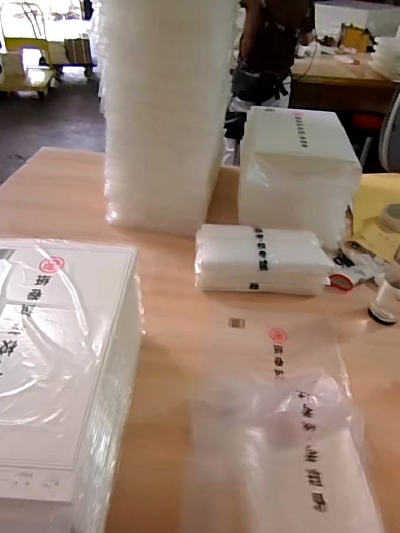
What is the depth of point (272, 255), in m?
0.876
